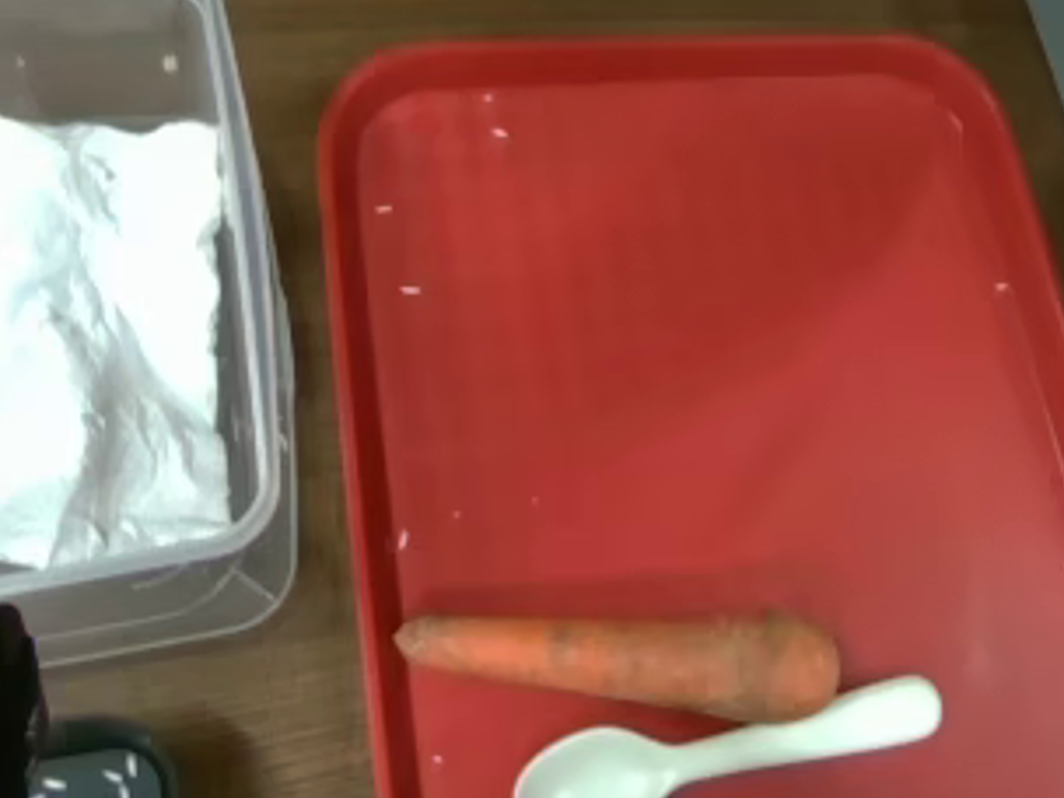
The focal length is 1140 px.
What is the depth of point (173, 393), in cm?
37.3
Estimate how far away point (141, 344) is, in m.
0.371
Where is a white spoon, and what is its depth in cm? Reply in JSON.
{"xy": [603, 771], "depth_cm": 37.0}
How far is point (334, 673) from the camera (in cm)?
37.5
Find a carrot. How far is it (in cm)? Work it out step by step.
Position in the image: (733, 666)
Edges: (432, 666), (838, 666)
Size in the image = 838 - 432 = 406 px
Actual size ≈ 13.4 cm
Distance = focal length × actual size / size in the image = 1140 × 13.4 / 406 = 37.6 cm
